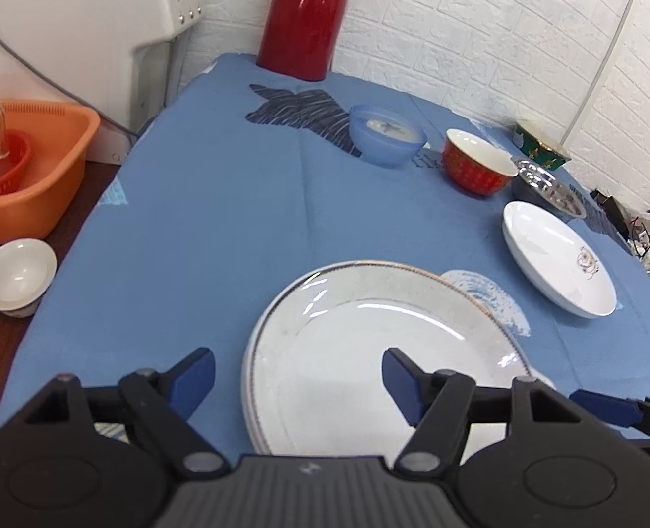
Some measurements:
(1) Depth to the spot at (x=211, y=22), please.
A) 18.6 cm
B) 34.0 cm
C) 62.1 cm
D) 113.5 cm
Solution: C) 62.1 cm
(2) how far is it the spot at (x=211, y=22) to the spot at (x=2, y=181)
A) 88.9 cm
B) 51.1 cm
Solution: B) 51.1 cm
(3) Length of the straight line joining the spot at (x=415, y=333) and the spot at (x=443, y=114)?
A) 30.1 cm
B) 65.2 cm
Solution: B) 65.2 cm
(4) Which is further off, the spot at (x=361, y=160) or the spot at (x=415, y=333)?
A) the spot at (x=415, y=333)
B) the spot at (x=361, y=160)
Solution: B) the spot at (x=361, y=160)
